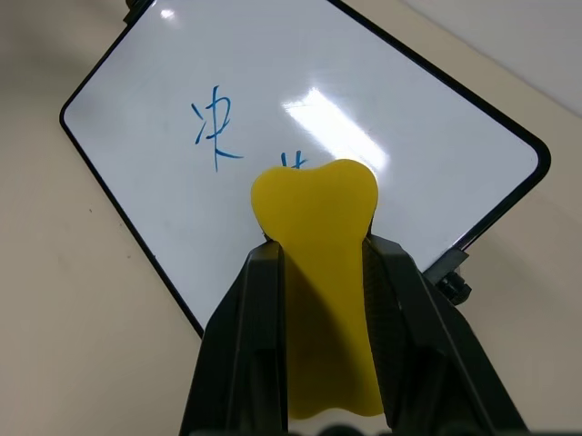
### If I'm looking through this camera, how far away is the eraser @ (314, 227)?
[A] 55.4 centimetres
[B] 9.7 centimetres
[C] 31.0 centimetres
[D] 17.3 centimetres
[B]

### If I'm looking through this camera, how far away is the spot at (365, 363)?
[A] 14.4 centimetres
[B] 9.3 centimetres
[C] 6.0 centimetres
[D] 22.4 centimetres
[B]

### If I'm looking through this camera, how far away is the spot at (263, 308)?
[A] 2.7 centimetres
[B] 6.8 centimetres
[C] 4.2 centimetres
[B]

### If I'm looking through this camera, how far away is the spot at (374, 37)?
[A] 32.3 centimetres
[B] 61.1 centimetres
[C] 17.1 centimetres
[C]

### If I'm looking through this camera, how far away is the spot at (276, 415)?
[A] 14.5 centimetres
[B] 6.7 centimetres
[B]

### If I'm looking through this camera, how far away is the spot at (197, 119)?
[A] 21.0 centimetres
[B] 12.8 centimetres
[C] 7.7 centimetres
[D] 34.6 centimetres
[A]

